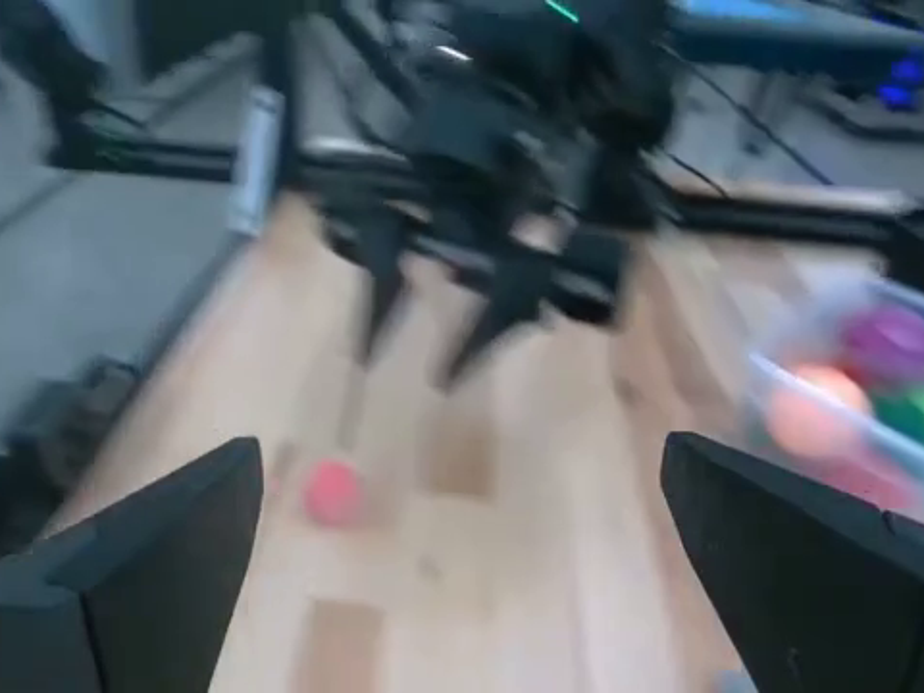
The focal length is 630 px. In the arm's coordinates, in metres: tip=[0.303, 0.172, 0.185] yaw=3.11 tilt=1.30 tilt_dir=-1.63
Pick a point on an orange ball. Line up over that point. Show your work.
Orange ball: at (815, 434)
Going straight down, the gripper lands: below the picture
Error right in the picture: about 0.221 m
Error up in the picture: about 0.164 m
Picture right, in the arm's axes = (cos(yaw), sin(yaw)) = (cos(3.11), sin(3.11)) = (-1.000, 0.032)
Picture up, in the arm's axes = (-sin(yaw), cos(yaw)) = (-0.032, -1.000)
Move = error right * picture right + error up * picture up = 0.221 * (-1.000, 0.032) + 0.164 * (-0.032, -1.000) = (-0.226, -0.157) m
New position = tip + move = (0.303, 0.172) + (-0.226, -0.157) = (0.077, 0.015) m
Length of the move = sqrt((-0.226)^2 + (-0.157)^2) = 0.275 m
Lined up before the move (within 0.02 m)? 0.275 >= 0.02, so no
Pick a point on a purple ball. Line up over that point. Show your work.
Purple ball: at (896, 353)
Going straight down, the gripper lands: below the picture
Error right in the picture: about 0.308 m
Error up in the picture: about 0.234 m
Picture right, in the arm's axes = (cos(yaw), sin(yaw)) = (cos(3.11), sin(3.11)) = (-1.000, 0.032)
Picture up, in the arm's axes = (-sin(yaw), cos(yaw)) = (-0.032, -1.000)
Move = error right * picture right + error up * picture up = 0.308 * (-1.000, 0.032) + 0.234 * (-0.032, -1.000) = (-0.315, -0.224) m
New position = tip + move = (0.303, 0.172) + (-0.315, -0.224) = (-0.012, -0.052) m
Length of the move = sqrt((-0.315)^2 + (-0.224)^2) = 0.387 m
Lined up before the move (within 0.02 m)? 0.387 >= 0.02, so no
